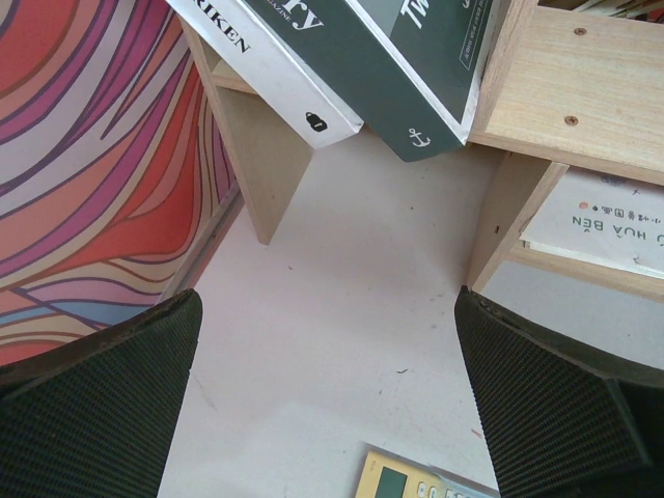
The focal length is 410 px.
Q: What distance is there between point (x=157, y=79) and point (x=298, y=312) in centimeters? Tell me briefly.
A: The direct distance between point (x=157, y=79) and point (x=298, y=312) works out to 28.5 centimetres.
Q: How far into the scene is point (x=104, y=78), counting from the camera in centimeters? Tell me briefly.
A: The z-distance from the camera to point (x=104, y=78) is 35.0 centimetres.
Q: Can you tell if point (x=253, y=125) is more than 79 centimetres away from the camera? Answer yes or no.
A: no
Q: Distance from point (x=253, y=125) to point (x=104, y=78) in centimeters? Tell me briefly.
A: The real-world distance between point (x=104, y=78) and point (x=253, y=125) is approximately 13.3 centimetres.
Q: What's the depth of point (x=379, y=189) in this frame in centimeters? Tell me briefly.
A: From the lens, point (x=379, y=189) is about 54.6 centimetres away.
